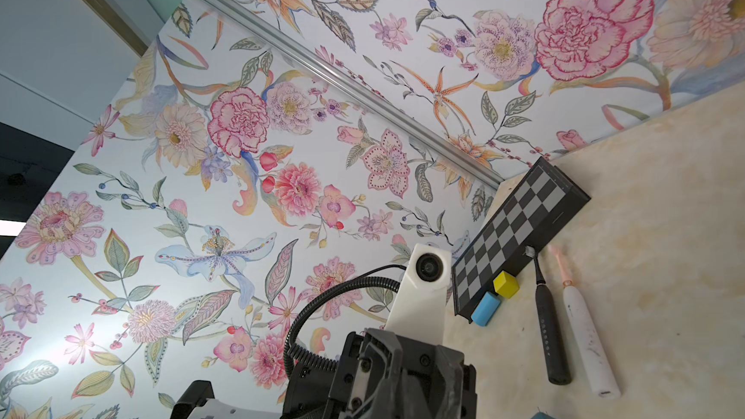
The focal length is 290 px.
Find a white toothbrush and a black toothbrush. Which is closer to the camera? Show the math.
White toothbrush: at (585, 339), depth ≈ 32.4 cm
Black toothbrush: at (548, 331), depth ≈ 38.0 cm
Compare the depths: 32.4 < 38.0
Closer: white toothbrush
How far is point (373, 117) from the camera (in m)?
0.81
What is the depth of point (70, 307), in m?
0.63
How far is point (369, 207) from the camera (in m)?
0.80
